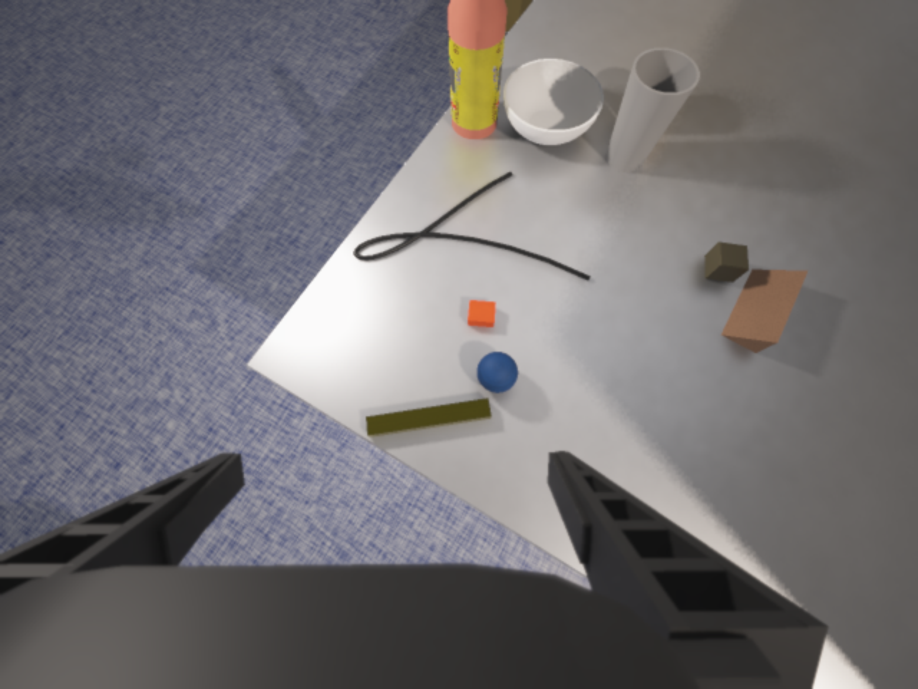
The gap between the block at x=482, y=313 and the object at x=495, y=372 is 1.4 inches.
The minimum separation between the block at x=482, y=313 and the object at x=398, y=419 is 3.2 inches.
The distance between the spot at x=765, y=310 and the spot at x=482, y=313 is 11.6 inches.
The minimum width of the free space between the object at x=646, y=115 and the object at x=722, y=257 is 5.3 inches.
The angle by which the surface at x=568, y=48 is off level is 0°.
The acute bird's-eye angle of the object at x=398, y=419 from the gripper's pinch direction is 8°.
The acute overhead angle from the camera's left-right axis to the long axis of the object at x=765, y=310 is 57°.
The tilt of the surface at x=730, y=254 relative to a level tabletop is 0°.
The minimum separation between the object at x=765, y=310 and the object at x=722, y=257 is 0.5 inches.
